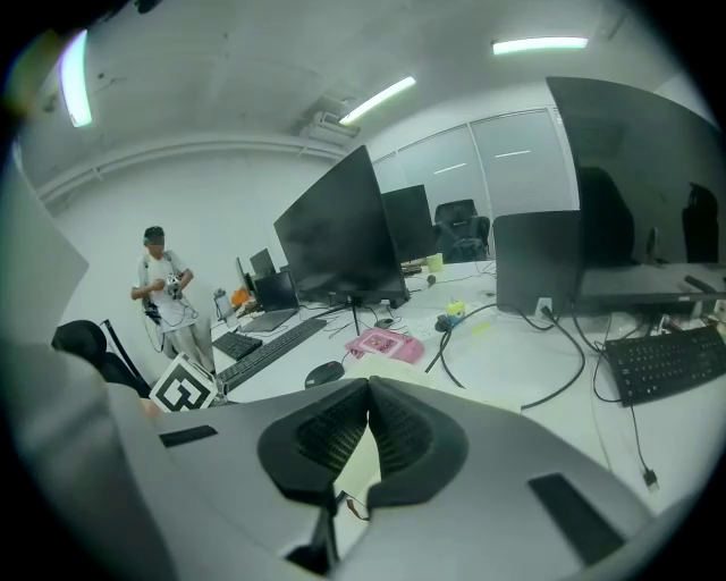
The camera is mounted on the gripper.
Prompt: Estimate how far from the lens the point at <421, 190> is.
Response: Around 0.79 m.

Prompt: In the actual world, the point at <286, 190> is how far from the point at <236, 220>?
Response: Roughly 1.09 m.

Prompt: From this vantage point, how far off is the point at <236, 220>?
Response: About 2.17 m from the camera.

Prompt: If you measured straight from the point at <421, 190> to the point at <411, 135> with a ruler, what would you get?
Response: I get 2.70 m.

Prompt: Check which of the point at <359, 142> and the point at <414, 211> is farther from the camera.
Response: The point at <359, 142> sits farther back.

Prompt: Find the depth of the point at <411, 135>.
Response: Approximately 2.32 m.

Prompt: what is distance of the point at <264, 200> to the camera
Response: Somewhere near 2.47 m.

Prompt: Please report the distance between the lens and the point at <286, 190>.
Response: The depth is 2.73 m.

